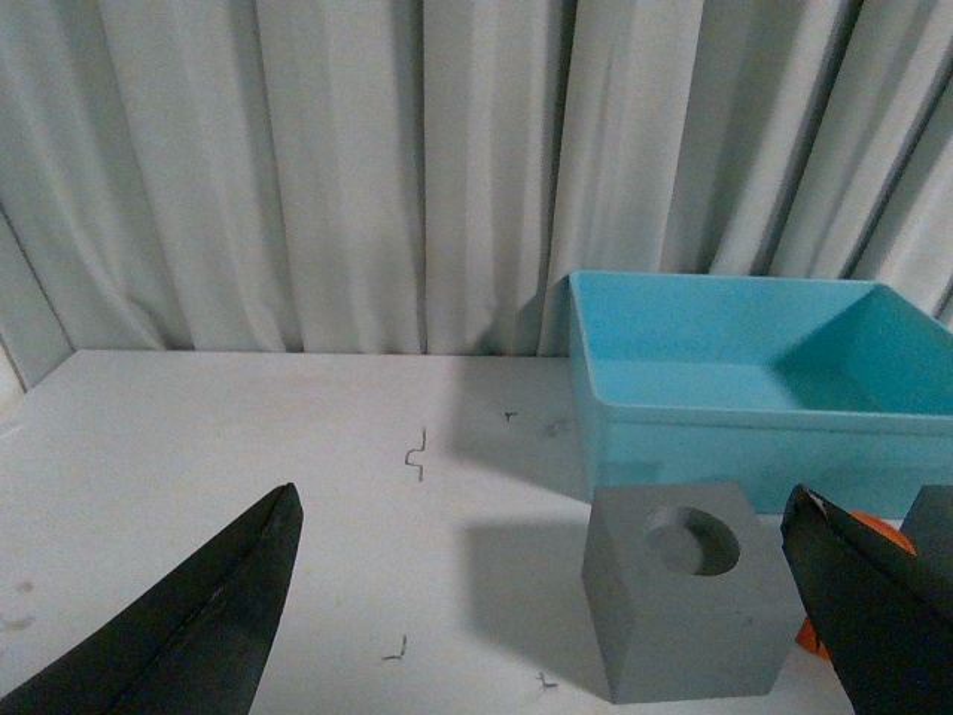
Are my fingertips within 10 centimetres of the cube at (696, 609)? Reply YES or NO. NO.
